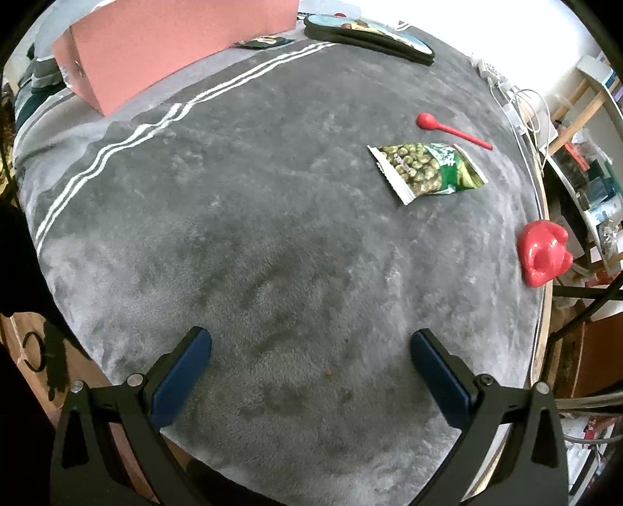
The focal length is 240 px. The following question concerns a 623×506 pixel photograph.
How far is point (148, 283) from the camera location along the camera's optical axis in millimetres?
140

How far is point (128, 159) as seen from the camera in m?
0.169

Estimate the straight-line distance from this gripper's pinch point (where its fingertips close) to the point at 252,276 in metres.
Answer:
0.052

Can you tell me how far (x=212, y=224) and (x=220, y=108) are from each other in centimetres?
13.4

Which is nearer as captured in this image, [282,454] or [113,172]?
[282,454]

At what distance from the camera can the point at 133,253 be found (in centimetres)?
14.4

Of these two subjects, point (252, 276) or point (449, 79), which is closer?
point (252, 276)

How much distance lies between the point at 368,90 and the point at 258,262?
0.809 feet

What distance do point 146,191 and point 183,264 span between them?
80 millimetres

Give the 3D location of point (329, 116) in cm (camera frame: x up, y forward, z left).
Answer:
(14.2, 20.7, -2.0)

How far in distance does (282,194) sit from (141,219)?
11.8cm

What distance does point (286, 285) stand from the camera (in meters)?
0.154

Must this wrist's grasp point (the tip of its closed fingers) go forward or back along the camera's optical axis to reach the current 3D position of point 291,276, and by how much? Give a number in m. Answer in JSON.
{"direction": "forward", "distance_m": 0.028}

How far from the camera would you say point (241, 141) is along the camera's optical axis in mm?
189

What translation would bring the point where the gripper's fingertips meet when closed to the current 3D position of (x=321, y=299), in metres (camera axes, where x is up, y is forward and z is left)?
(0.010, 0.023, -0.007)

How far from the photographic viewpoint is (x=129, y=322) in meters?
0.128

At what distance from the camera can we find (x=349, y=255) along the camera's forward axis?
16.5 cm

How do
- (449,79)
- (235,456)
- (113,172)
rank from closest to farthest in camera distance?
(235,456) < (113,172) < (449,79)

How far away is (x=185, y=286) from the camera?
0.144 m

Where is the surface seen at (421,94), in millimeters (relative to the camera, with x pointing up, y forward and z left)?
(235, 254, -161)

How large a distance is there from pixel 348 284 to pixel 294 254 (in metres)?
0.042

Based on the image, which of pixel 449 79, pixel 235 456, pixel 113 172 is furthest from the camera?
pixel 449 79

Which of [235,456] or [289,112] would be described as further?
[289,112]

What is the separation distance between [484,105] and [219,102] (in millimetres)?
469

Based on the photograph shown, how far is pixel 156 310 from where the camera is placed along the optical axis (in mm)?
135

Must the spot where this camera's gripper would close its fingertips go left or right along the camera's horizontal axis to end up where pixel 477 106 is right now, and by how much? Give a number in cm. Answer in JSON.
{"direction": "right", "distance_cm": 30.7}

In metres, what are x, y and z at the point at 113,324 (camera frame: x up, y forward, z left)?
(-0.048, 0.125, 0.144)
